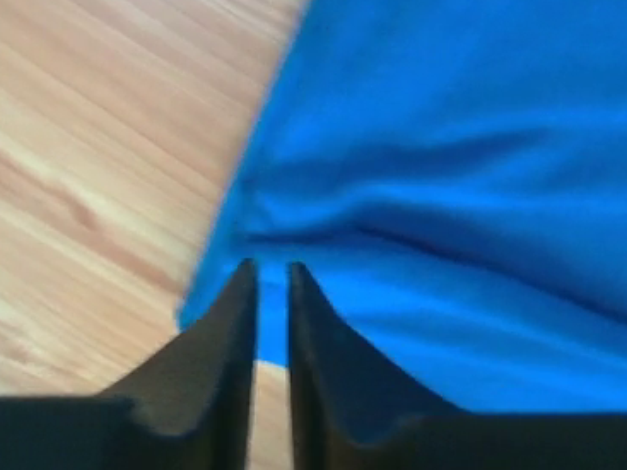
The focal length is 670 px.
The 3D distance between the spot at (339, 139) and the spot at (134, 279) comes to 3.7 inches.
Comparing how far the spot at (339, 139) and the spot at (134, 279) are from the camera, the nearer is the spot at (339, 139).
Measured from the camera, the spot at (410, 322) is 8.6 inches away.
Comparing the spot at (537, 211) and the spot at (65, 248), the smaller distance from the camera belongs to the spot at (537, 211).
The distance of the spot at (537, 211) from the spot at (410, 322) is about 2.3 inches.
